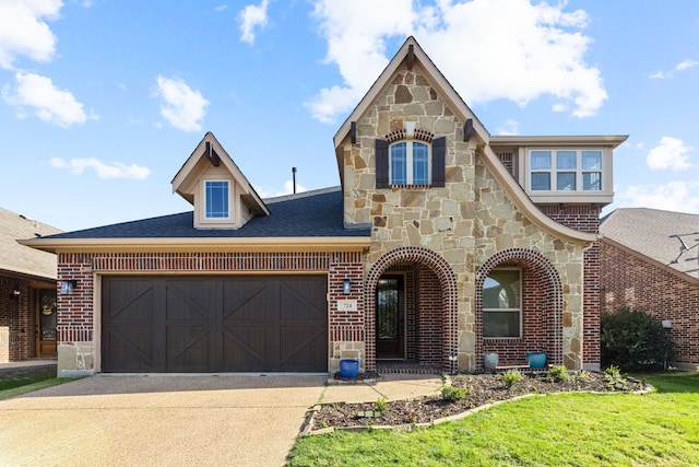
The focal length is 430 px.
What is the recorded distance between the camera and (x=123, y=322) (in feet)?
32.9

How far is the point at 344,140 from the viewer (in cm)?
1045

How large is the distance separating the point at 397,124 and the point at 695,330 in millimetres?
11113

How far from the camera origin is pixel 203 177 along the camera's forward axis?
10.5 m

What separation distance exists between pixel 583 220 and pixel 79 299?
13182 millimetres

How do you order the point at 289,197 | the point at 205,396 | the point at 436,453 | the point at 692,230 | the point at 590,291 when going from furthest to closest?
the point at 692,230, the point at 289,197, the point at 590,291, the point at 205,396, the point at 436,453

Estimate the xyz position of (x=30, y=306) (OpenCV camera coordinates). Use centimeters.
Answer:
(-1050, 240, 1428)

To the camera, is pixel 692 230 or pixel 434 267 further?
pixel 692 230

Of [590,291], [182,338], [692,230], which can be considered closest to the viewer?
[182,338]

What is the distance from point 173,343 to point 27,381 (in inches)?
137

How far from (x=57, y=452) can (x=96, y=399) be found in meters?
2.57

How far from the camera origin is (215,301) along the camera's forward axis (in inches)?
396

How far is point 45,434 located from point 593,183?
13.5 metres

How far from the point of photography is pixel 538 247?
1066 cm

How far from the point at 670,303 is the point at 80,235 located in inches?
664

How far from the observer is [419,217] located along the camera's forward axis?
10.4 meters

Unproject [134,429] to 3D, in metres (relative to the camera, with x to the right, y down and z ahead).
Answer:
(-3.02, 2.75, 6.12)

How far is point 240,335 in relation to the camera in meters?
9.99

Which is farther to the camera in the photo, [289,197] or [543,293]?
[289,197]

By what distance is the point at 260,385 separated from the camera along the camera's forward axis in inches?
345

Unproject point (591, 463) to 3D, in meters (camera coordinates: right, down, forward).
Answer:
(2.77, 2.62, 4.97)

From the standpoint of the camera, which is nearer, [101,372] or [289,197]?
[101,372]

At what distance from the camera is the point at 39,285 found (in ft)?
47.7
